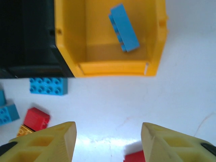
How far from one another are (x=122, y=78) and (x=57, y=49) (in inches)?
4.43

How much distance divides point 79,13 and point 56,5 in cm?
5.3

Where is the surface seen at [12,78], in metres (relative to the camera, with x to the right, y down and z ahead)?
(-0.165, -0.005, 0.228)

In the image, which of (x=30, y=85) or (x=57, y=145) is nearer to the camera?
(x=57, y=145)

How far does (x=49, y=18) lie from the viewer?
0.153 m

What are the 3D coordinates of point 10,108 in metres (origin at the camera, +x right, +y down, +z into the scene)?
(-0.187, 0.053, 0.255)

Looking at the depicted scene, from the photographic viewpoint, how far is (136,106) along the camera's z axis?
0.730ft

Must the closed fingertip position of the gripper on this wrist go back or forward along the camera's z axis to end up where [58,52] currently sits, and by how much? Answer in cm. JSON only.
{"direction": "forward", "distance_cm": 6.9}

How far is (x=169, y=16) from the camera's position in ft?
0.667

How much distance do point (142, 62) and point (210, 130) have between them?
15.6 cm

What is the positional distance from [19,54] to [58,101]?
10.7cm

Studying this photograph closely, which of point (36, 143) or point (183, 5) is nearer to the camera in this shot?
point (36, 143)

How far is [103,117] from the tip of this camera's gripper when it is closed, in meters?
0.144

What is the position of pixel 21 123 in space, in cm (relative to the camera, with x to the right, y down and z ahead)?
(-17.3, 8.7, 26.6)

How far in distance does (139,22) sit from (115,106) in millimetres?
143

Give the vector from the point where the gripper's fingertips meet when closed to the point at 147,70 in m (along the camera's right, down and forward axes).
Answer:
(0.053, -0.048, 0.085)

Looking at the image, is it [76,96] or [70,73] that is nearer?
[70,73]

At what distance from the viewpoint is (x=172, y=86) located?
21.0 cm

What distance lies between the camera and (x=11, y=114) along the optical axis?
253 mm

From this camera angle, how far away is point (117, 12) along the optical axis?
0.605 ft

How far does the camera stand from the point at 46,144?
0.239ft

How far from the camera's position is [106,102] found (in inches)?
9.11

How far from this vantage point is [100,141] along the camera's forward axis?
0.784 ft

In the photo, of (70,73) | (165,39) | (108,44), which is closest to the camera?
(165,39)

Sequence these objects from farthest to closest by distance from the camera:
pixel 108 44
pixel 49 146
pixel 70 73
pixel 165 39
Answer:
pixel 108 44
pixel 70 73
pixel 165 39
pixel 49 146

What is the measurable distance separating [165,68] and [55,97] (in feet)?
0.658

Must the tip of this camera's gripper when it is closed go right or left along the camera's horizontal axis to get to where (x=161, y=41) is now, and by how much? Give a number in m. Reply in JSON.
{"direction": "right", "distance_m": 0.056}
